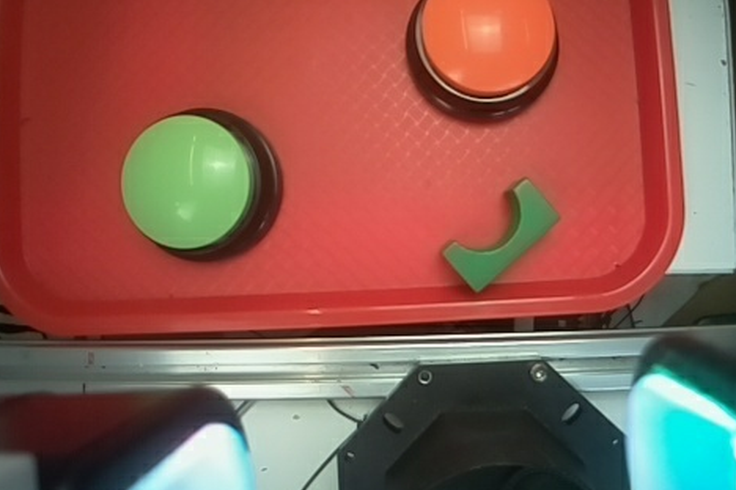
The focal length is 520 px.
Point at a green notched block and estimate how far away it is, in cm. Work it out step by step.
Location: (511, 252)
Endpoints: (459, 274), (544, 197)
Size in pixels = √((544 - 459)² + (274 - 197)²) = 115 px
Actual size ≈ 6.3 cm
Distance from the camera = focal length · actual size / size in pixels = 520 · 6.3 / 115 = 28.5 cm
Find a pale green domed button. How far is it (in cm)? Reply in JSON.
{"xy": [192, 181], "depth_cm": 26.9}
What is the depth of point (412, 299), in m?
0.30
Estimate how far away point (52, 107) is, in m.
0.30
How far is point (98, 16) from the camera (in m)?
0.30
